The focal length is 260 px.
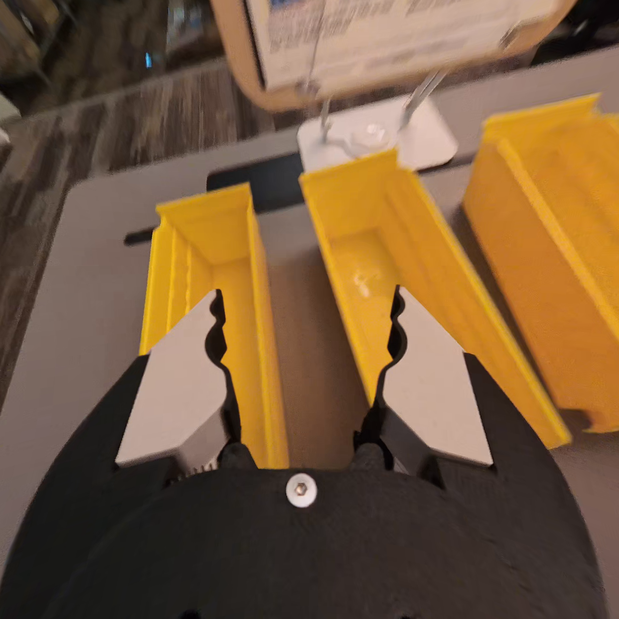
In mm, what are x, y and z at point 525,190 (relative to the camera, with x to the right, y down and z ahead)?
(191, -105, 230)

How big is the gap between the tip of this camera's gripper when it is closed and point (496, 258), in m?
0.257

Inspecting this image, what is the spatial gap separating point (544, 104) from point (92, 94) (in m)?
3.205

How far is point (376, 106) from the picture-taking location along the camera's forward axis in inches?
17.46

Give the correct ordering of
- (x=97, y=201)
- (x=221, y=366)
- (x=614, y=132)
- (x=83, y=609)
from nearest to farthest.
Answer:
(x=83, y=609), (x=221, y=366), (x=614, y=132), (x=97, y=201)

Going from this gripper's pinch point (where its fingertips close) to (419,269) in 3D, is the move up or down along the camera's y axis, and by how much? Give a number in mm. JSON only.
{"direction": "up", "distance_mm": 28}

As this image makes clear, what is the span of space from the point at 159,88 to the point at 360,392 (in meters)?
2.830

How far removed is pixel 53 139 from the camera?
2.004 metres

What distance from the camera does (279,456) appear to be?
0.677 ft

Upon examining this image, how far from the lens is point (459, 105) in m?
0.427

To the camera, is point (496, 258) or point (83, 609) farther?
point (496, 258)

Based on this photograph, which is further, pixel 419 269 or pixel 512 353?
pixel 419 269

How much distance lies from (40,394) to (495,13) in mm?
650

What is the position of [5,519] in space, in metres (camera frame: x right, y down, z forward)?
(-0.322, 0.222, 0.275)

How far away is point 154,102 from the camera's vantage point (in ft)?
6.499

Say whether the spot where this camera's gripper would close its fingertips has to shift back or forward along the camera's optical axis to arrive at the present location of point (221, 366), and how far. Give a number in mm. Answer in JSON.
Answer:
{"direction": "back", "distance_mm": 65}

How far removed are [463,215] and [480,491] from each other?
37.5 cm

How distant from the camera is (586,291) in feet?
0.618

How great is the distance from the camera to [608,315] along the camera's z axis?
178 millimetres

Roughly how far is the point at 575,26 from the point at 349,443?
267.7 cm

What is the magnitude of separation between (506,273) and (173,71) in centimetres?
296.1

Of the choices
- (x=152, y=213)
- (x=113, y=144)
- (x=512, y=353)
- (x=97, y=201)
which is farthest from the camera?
(x=113, y=144)

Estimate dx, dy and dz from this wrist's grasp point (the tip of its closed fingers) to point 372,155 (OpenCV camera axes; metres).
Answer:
(0.065, -0.144, 0.115)

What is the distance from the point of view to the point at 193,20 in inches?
82.94

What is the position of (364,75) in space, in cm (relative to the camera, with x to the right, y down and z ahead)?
(5.6, -23.6, 26.2)

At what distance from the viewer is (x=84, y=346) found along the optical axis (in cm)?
34.7

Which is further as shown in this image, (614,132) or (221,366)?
(614,132)
